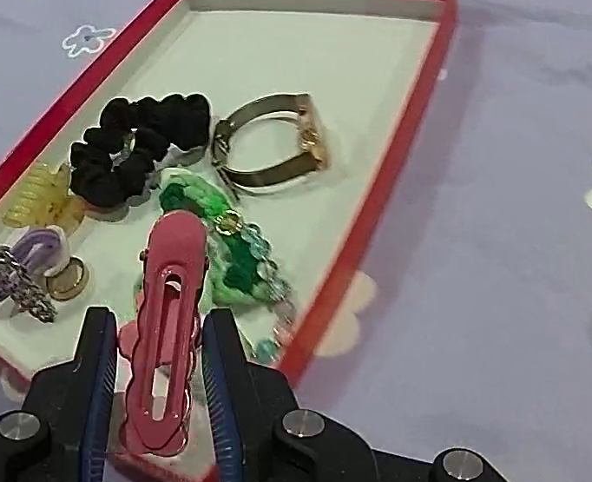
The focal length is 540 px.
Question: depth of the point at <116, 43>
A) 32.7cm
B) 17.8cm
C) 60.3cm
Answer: A

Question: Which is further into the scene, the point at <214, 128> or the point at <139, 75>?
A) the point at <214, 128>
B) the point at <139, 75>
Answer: B

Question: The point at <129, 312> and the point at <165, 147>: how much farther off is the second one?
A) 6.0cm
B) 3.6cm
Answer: B

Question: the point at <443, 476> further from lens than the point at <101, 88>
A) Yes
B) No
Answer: B

